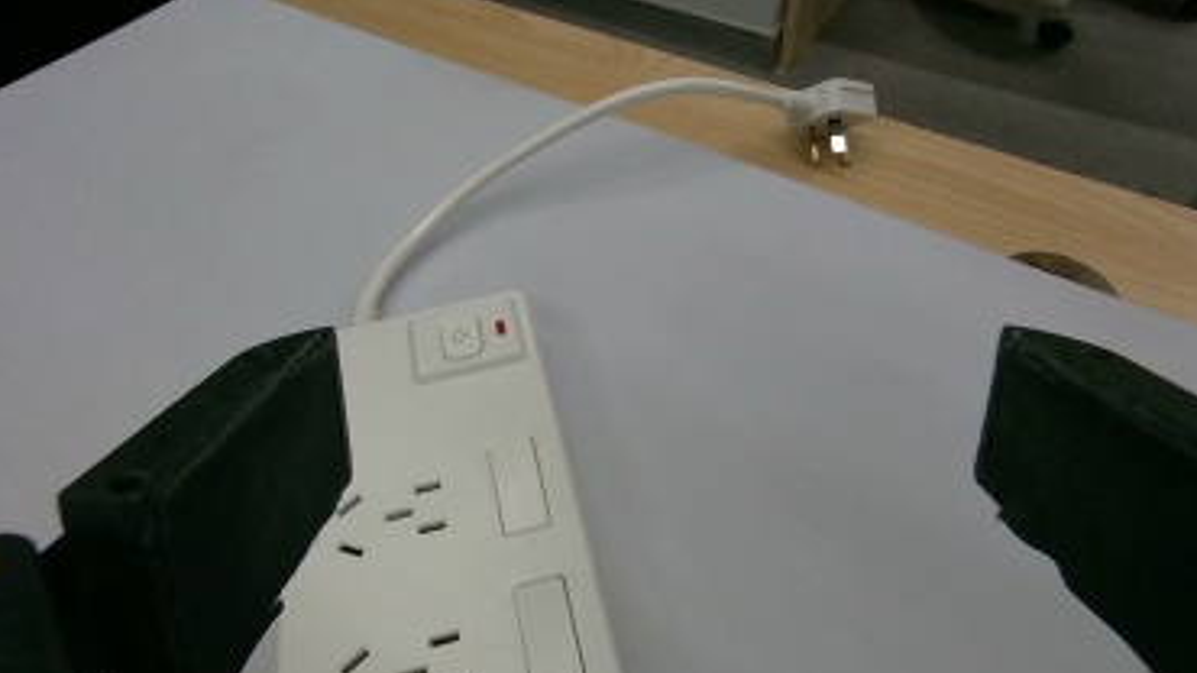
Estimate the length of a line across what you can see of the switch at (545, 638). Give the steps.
Physical span ~ 1.3 cm
Edge pixels: (522, 643), (573, 633)
Span in the image = sqrt((573 - 522)**2 + (643 - 633)**2) = 52 px
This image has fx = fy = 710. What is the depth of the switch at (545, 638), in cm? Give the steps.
Distance from the camera = focal length * physical span / span in the image = 710 * 1.3 / 52 = 17.8 cm
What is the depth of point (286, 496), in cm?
7.6
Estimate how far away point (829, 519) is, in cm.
21.9
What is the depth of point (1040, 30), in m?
1.463
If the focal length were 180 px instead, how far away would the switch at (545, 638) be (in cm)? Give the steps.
Distance from the camera = focal length * physical span / span in the image = 180 * 1.3 / 52 = 4.5 cm
